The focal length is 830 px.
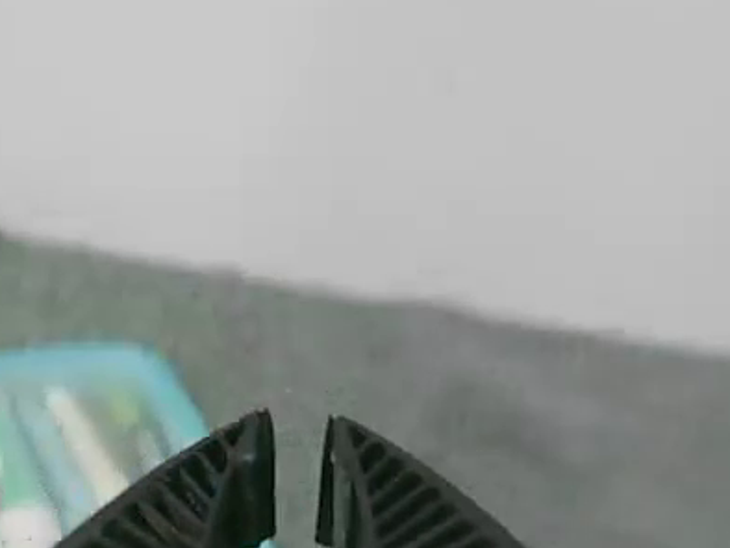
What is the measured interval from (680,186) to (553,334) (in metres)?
0.122

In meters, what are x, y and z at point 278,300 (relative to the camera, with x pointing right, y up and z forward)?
(-0.041, -0.013, 0.394)

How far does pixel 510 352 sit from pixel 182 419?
0.535ft

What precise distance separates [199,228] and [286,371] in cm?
14.4

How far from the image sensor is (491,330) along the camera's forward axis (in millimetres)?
412

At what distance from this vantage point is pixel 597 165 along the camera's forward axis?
18.10 inches

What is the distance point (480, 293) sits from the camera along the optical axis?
0.494m

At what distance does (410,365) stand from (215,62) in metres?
0.182

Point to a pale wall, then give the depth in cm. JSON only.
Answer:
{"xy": [477, 52], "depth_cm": 42.3}

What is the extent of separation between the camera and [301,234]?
0.470 m

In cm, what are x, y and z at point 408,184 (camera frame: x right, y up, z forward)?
(2.4, 5.0, 46.1)

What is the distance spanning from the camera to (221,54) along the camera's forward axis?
417 millimetres

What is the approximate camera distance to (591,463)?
34.1 centimetres

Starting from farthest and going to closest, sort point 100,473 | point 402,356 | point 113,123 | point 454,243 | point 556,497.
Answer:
point 454,243 > point 113,123 > point 402,356 > point 556,497 > point 100,473

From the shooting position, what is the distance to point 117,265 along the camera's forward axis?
0.391 metres

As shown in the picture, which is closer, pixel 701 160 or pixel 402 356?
pixel 402 356

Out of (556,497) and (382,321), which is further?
(382,321)

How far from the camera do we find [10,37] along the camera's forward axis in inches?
16.06
